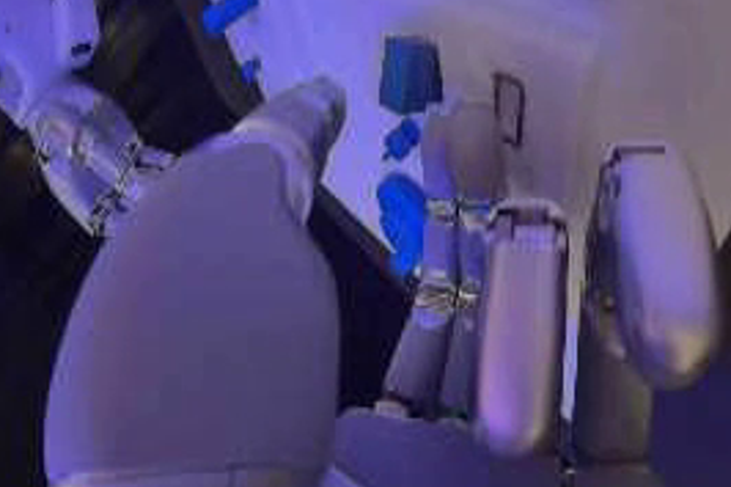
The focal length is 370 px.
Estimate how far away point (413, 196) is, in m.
0.220
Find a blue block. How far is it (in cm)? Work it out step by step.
Pixel: (410, 72)
Edge pixels: (383, 75), (441, 75)
Size in pixels = 441 - 383 = 58 px
Real size: about 2.2 cm
Distance = focal length * real size / size in pixels = 370 * 2.2 / 58 = 14.0 cm
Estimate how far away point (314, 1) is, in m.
0.189
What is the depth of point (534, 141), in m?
0.119
